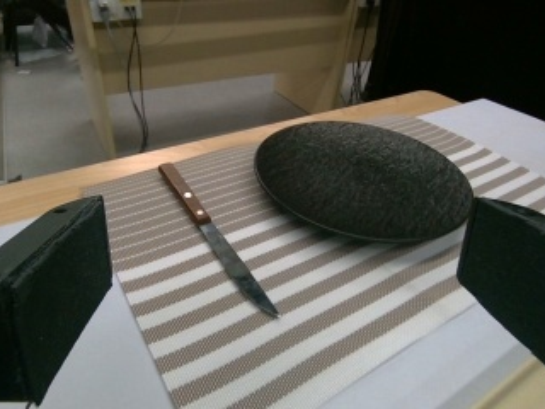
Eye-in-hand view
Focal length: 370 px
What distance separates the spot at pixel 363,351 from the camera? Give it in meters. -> Roughly 0.241 meters from the viewpoint.
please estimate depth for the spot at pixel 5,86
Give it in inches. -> 89.4 inches or so.
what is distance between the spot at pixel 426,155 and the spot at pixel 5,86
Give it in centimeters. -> Estimated: 275.5 centimeters.
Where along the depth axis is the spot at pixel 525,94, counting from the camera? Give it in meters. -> It's roughly 1.093 meters from the lens.
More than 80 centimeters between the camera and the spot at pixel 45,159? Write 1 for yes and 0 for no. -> 1
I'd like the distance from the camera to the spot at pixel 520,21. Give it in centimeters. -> About 106.0 centimeters.
